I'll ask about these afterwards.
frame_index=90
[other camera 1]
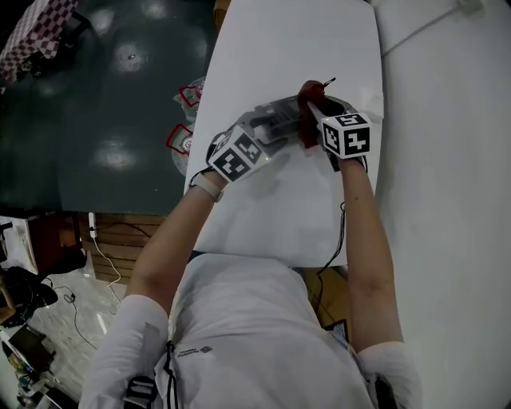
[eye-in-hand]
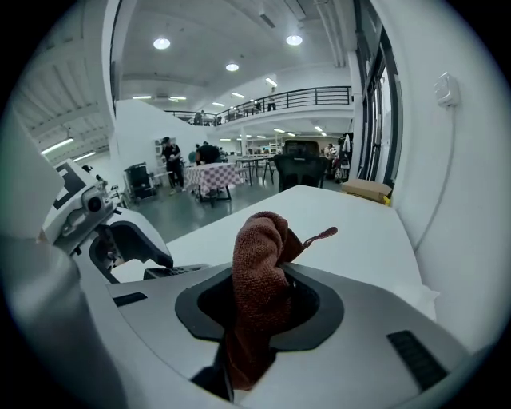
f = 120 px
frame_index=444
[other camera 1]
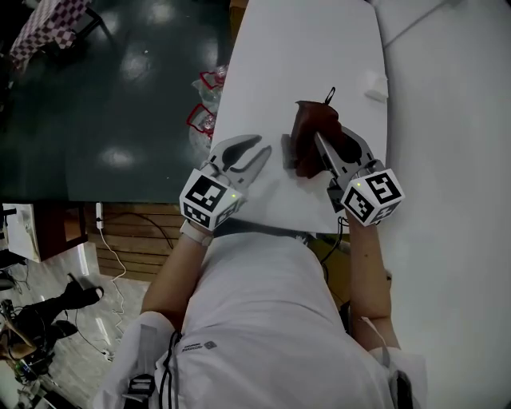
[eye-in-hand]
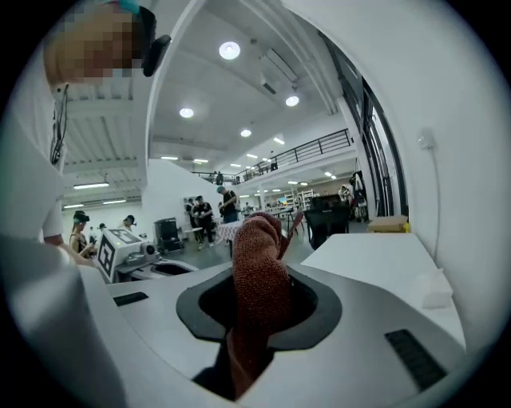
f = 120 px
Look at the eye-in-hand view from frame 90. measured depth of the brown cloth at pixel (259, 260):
0.07m
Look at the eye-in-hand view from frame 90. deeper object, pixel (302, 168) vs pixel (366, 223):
pixel (302, 168)
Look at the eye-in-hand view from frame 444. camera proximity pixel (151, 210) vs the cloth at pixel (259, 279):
the cloth at pixel (259, 279)
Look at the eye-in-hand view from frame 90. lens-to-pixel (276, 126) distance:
4.92m
